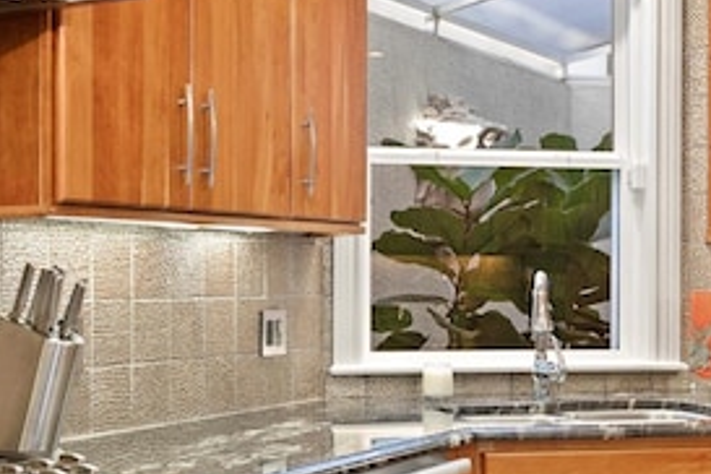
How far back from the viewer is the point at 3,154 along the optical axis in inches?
100

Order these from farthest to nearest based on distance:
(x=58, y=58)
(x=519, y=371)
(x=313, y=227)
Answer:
(x=519, y=371), (x=313, y=227), (x=58, y=58)

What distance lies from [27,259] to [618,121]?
6.81ft

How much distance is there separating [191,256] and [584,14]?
1.60 m

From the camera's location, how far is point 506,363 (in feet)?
13.5

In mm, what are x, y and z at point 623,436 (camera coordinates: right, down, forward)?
(631, 472, 3399)

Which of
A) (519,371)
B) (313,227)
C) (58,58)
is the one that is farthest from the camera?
(519,371)

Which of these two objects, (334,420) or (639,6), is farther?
(639,6)

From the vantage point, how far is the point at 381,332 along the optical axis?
408cm

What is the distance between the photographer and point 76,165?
8.32 ft

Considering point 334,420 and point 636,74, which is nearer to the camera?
point 334,420

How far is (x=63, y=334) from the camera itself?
2.49 meters

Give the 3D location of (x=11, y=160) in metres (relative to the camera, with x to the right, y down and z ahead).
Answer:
(-0.63, -0.14, 2.54)

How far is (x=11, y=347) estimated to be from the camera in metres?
2.48

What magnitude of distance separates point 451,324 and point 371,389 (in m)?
0.35

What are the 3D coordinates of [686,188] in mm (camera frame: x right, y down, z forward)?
(970, -141, 4269)

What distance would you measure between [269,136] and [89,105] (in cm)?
62

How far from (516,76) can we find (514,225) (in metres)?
0.44

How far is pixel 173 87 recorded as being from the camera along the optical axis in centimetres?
280

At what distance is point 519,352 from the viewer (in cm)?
420

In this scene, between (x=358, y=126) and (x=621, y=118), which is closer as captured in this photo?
(x=358, y=126)

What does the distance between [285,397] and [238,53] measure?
112cm

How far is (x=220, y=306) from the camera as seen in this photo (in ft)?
11.4
